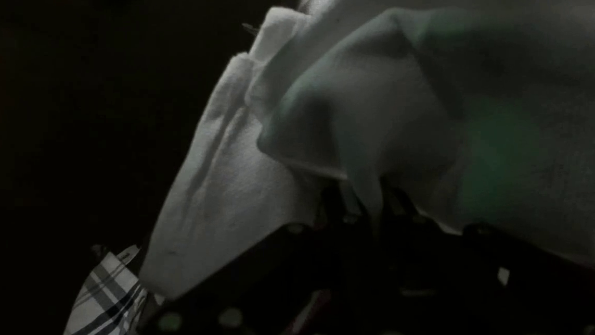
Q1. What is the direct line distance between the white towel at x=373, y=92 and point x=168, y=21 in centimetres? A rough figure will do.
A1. Approx. 89 cm.

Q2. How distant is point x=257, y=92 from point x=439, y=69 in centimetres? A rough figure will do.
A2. Approx. 7 cm.

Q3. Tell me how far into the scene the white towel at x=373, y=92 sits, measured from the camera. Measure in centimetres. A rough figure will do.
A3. Approx. 14 cm.

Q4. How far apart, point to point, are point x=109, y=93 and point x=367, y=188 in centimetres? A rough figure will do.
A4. Approx. 96 cm.

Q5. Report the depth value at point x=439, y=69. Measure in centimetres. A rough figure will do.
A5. Approx. 14 cm.

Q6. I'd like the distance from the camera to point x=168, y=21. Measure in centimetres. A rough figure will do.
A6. Approx. 90 cm.

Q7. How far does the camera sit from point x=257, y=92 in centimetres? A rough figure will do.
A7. Approx. 16 cm.

